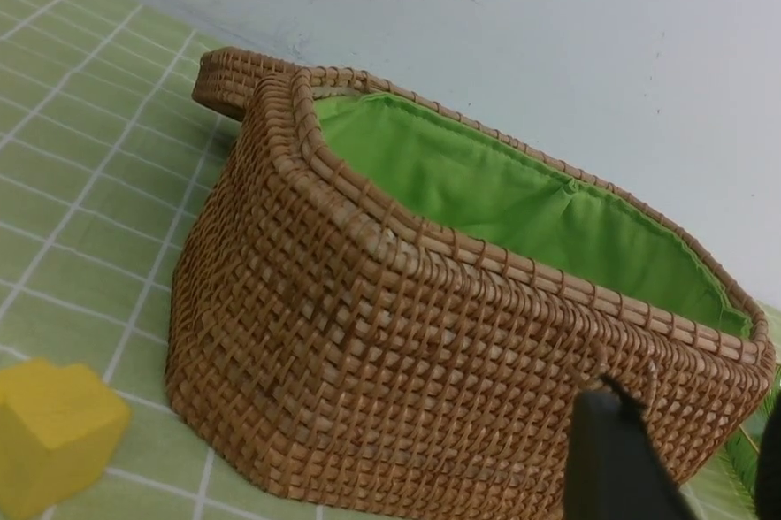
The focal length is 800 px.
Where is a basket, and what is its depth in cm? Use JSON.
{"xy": [436, 359], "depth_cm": 29.1}
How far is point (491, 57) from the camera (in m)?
0.717
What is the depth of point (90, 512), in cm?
26.6
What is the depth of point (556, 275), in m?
0.302
